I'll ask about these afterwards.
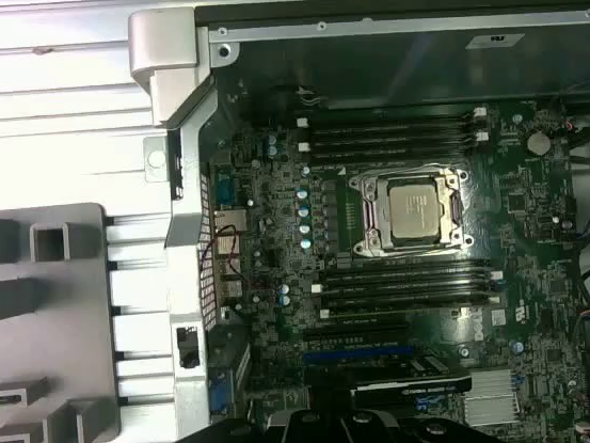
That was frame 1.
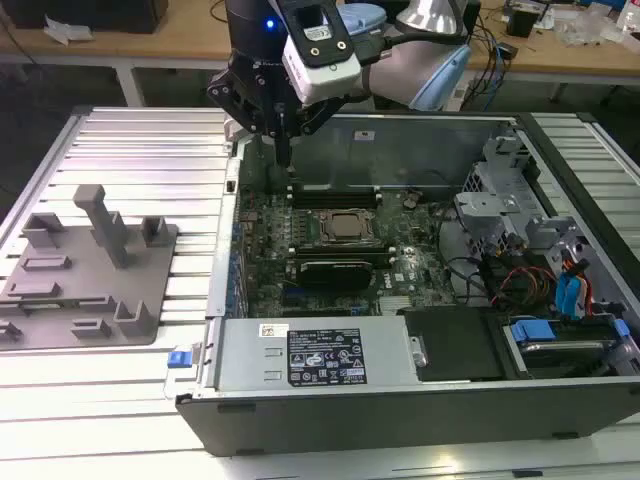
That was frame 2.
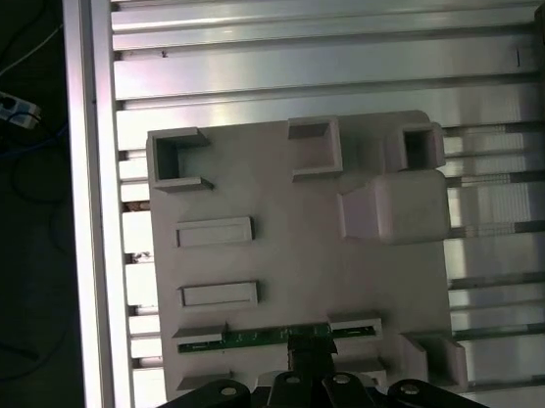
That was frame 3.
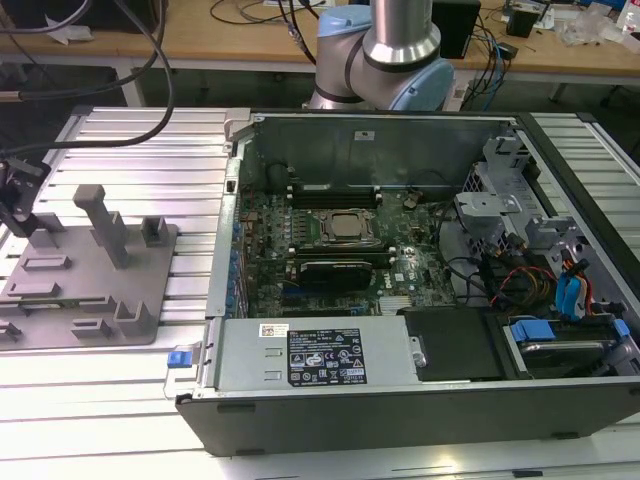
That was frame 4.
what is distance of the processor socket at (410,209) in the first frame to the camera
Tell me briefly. Somewhere near 35.2 centimetres.
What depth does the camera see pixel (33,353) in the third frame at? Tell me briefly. Roughly 112.5 centimetres from the viewpoint.
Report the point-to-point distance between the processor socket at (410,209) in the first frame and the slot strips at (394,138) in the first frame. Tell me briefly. It comes to 6.3 centimetres.
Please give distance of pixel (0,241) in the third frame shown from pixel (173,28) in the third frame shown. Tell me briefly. It's about 111.9 centimetres.
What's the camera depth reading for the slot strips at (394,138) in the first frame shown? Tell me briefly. I'd estimate 36.1 centimetres.
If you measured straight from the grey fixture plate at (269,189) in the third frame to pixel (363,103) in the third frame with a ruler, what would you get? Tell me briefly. About 10.0 centimetres, straight-line.
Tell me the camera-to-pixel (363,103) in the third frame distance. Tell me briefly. Looks like 30.1 centimetres.
